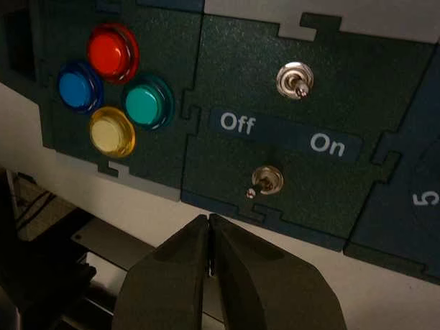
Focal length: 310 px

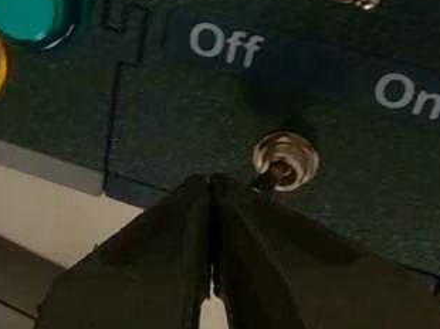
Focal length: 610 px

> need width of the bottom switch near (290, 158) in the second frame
Looks like 1.8 centimeters.
